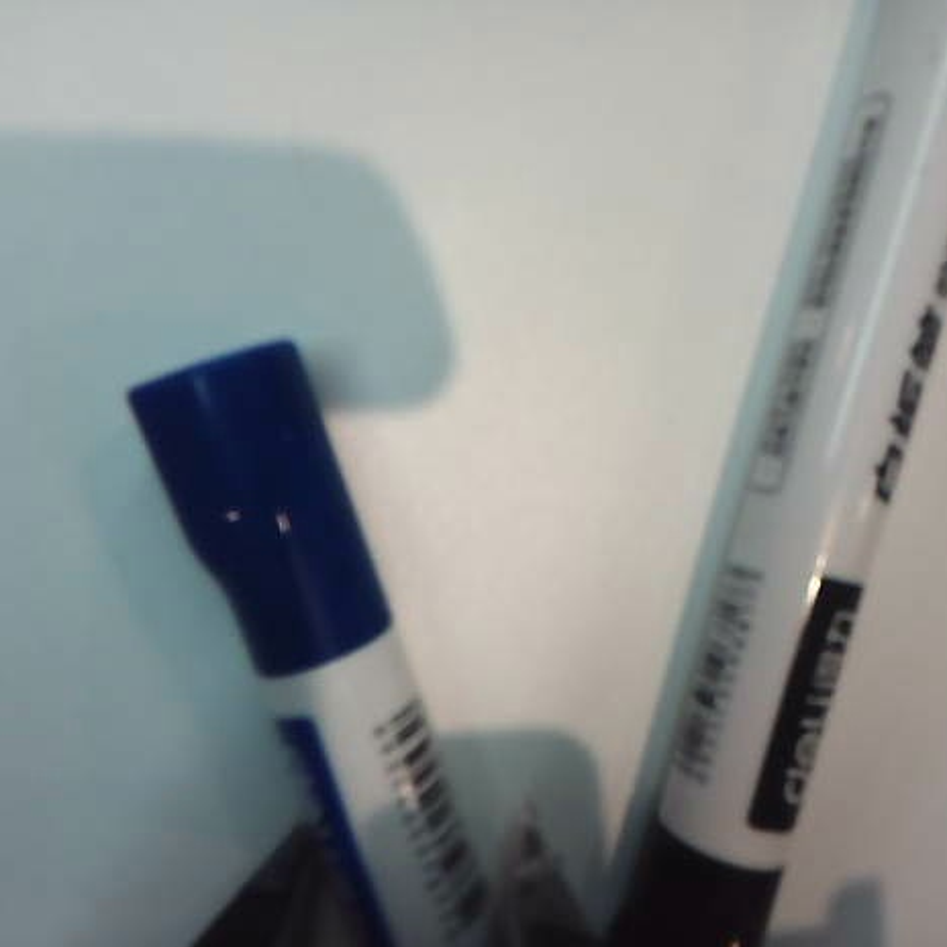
How much farther forward along the gripper's axis is the blue marker at (231,427) than the fingertips? Report lengths in m.
0.016 metres.
What direction, left or right, puts the gripper in line with the blue marker at (231,427)?
Left.
In the gripper's own coordinates, how far up or down is the blue marker at (231,427) from its approach axis? Report lengths in m.
Up by 0.042 metres.
